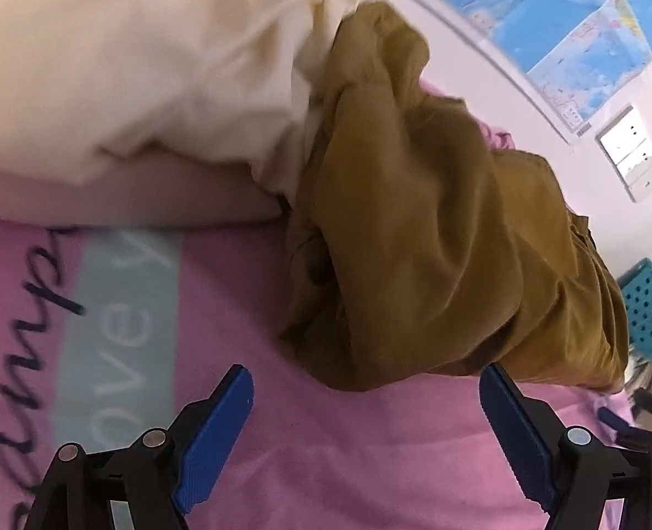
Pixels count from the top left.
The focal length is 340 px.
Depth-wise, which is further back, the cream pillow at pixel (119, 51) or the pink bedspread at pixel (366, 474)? the pink bedspread
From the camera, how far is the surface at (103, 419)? 8.0 centimetres
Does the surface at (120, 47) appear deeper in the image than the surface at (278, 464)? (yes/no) no
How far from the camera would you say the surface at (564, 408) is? 22.5 centimetres
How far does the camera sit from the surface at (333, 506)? 9.9 centimetres
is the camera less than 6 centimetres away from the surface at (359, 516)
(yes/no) no
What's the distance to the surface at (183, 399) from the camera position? 9.8 centimetres
